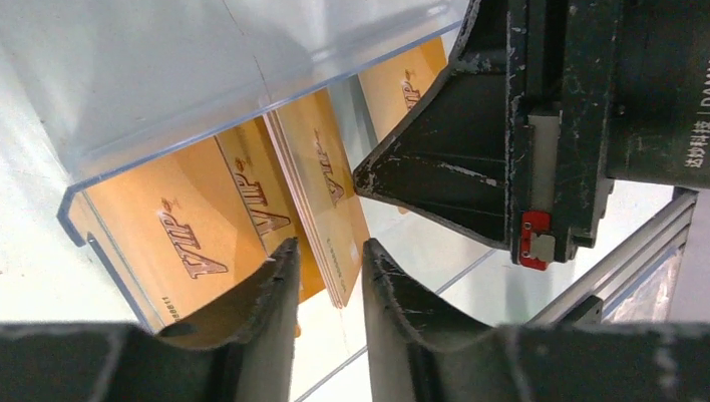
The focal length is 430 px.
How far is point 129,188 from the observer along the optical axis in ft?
0.521

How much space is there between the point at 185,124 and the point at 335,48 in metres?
0.075

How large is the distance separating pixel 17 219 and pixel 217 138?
0.074m

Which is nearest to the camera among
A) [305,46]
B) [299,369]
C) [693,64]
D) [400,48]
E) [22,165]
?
[693,64]

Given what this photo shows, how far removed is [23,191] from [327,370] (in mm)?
184

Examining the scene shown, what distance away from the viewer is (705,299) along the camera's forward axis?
580 mm

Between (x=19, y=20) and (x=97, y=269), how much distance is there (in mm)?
90

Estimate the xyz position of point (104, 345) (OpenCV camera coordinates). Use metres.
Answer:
(-0.019, 0.011, 0.032)

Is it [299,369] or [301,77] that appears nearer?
[301,77]

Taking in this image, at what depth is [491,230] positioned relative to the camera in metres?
0.157

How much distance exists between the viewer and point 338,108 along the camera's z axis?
0.202 m

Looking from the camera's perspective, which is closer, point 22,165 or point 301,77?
point 22,165

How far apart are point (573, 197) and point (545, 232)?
0.014 meters

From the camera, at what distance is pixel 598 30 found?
10.0 cm

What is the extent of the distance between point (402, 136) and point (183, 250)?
0.103 meters

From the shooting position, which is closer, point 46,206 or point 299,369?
point 46,206

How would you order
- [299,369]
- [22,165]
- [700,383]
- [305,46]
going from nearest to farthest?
[700,383], [22,165], [305,46], [299,369]

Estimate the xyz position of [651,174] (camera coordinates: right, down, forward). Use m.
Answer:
(0.081, -0.007, 0.122)

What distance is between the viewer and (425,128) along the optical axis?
16.6 centimetres

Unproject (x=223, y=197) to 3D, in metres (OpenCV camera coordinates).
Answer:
(-0.057, -0.001, 0.183)

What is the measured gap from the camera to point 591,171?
115mm

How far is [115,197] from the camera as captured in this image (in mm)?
157

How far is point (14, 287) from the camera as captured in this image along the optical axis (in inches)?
5.78
